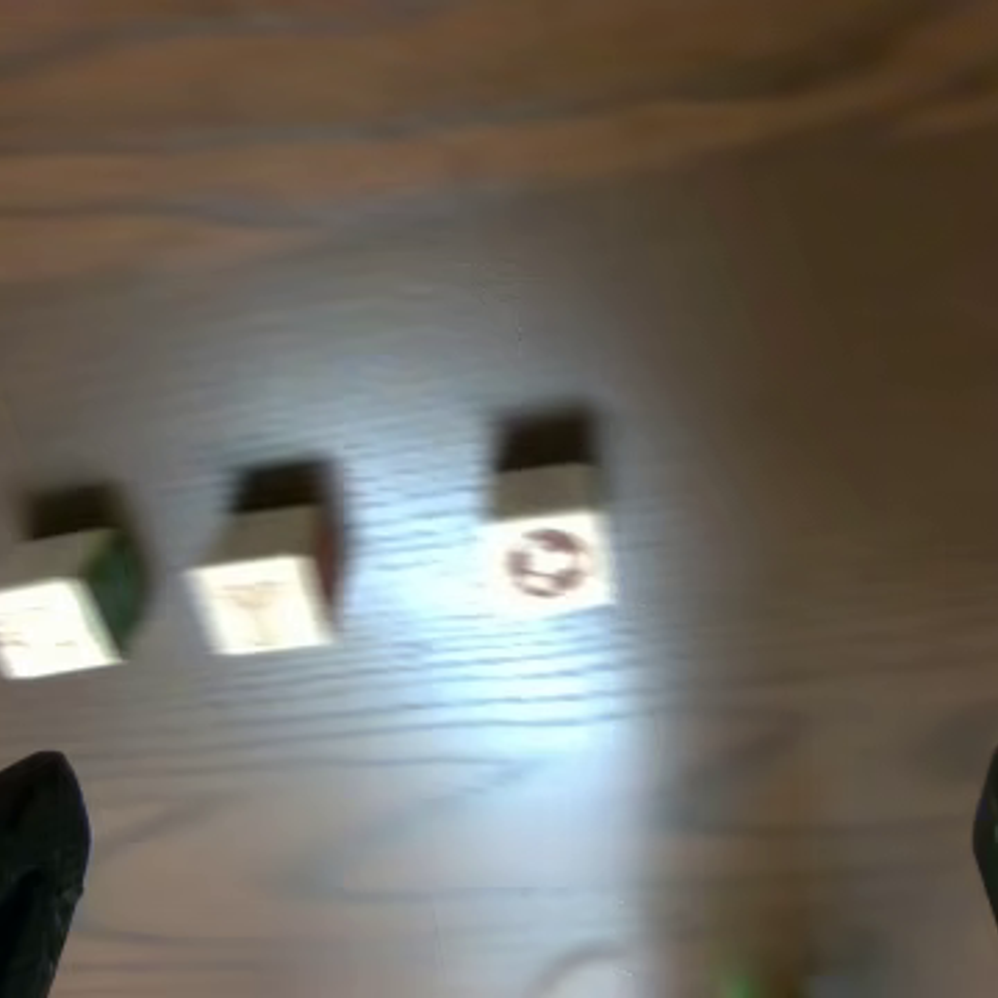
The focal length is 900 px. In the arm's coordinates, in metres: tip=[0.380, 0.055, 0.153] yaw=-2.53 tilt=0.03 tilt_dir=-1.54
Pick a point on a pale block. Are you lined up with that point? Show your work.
Pale block: pixel (56, 605)
Where the gripper would land: (507, 387)
Offset right in the picture ≈ -0.121 m
Offset up in the picture ≈ -0.053 m
Picture right, in the arm's axes = (cos(yaw), sin(yaw)) = (cos(-2.53), sin(-2.53)) = (-0.819, -0.574)
Picture up, in the arm's axes = (-sin(yaw), cos(yaw)) = (0.574, -0.819)
Move = offset right × picture right + offset up × picture up = -0.121 × (-0.819, -0.574) + (-0.053) × (0.574, -0.819) = (0.069, 0.113) m
New position = tip + move = (0.380, 0.055) + (0.069, 0.113) = (0.449, 0.168) m
Distance to move = √(0.069² + 0.113²) = 0.132 m
Lined up (within 0.02 m)? 0.132 ≥ 0.02, so no
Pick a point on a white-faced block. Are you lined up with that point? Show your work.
White-faced block: pixel (550, 553)
Where the gripper would land: (507, 387)
Offset right in the picture ≈ 0.012 m
Offset up in the picture ≈ -0.035 m
Picture right, in the arm's axes = (cos(yaw), sin(yaw)) = (cos(-2.53), sin(-2.53)) = (-0.819, -0.574)
Picture up, in the arm's axes = (-sin(yaw), cos(yaw)) = (0.574, -0.819)
Move = offset right × picture right + offset up × picture up = 0.012 × (-0.819, -0.574) + (-0.035) × (0.574, -0.819) = (-0.030, 0.022) m
New position = tip + move = (0.380, 0.055) + (-0.030, 0.022) = (0.350, 0.077) m
Distance to move = √((-0.030)² + 0.022²) = 0.037 m
Lined up (within 0.02 m)? 0.037 ≥ 0.02, so no
